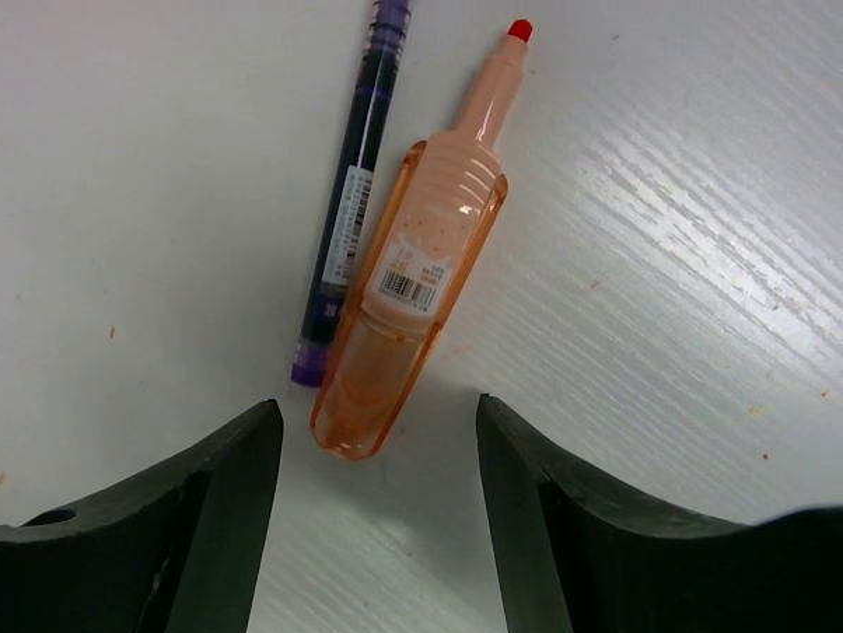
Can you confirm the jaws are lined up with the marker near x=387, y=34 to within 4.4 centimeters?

No

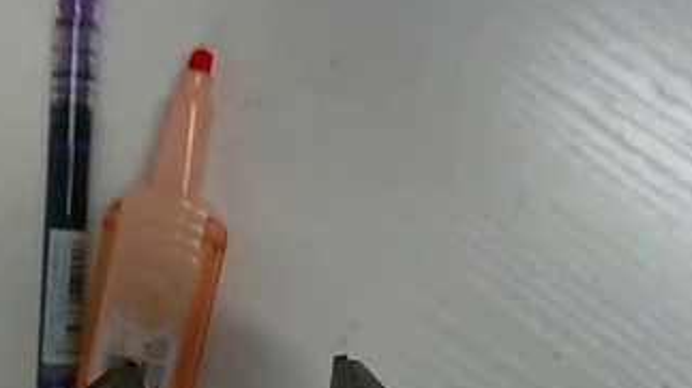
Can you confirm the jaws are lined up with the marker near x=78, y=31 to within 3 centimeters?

No

